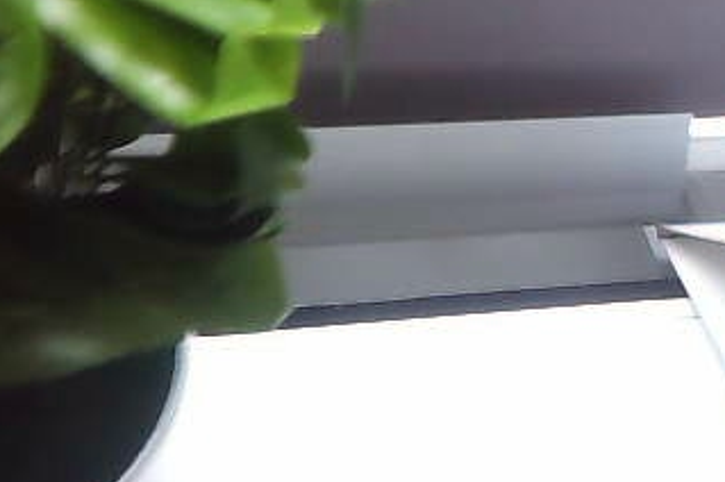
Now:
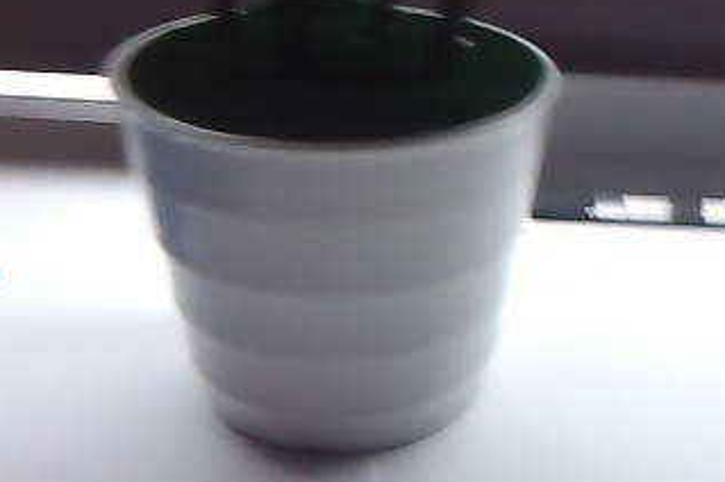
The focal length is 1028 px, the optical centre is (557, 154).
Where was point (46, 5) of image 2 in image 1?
out of view
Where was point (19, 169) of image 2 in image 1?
out of view
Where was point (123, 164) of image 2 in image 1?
out of view
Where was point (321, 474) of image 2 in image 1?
out of view
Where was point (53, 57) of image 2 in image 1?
out of view
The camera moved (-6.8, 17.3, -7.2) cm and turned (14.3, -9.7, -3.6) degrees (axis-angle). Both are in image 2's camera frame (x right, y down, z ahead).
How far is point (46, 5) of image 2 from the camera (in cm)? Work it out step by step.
Same point in image 1: out of view, so can't triangulate
Estimated depth: about 66.4 cm
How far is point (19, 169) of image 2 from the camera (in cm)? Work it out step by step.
Same point in image 1: out of view, so can't triangulate
Estimated depth: about 59.1 cm
